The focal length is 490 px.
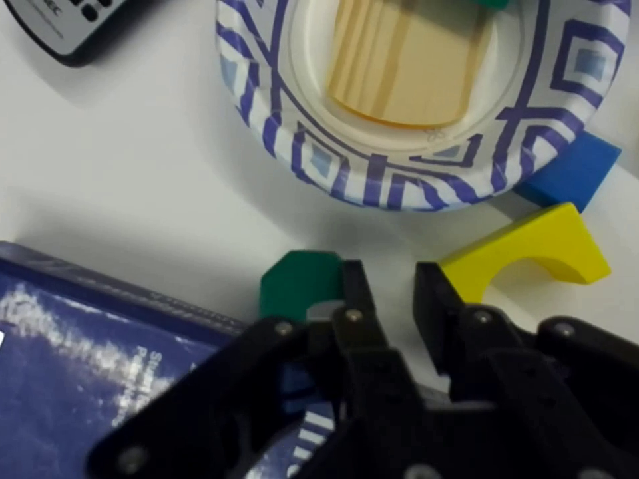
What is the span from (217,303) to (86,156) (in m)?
0.09

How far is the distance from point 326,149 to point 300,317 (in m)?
0.07

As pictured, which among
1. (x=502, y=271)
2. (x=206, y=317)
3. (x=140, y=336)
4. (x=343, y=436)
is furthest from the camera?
(x=502, y=271)

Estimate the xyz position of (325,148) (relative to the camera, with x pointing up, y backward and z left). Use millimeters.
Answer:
(36, -192, -2)

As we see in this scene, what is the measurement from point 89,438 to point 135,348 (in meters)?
0.04

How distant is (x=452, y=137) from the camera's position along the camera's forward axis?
213mm

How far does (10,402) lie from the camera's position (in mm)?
174

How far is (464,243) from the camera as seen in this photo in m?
0.22

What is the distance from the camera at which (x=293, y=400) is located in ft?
0.40

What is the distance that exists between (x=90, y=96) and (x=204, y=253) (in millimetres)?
92

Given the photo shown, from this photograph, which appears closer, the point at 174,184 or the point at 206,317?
the point at 206,317

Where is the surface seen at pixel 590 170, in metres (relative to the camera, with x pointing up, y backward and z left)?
(0.027, -0.194, -0.105)

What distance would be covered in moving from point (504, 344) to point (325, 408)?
7.8 centimetres

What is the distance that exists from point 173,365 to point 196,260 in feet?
0.20

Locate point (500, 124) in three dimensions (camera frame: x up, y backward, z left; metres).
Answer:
(0.047, -0.204, -0.074)

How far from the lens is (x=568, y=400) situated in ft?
0.30

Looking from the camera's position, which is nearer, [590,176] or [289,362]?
[289,362]

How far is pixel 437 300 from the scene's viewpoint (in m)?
0.14

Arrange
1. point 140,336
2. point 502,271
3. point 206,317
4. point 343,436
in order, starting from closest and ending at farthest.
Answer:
point 343,436
point 140,336
point 206,317
point 502,271

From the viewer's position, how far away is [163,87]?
8.83 inches

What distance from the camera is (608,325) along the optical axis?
212 millimetres

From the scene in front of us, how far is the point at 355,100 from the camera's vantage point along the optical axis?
0.696ft
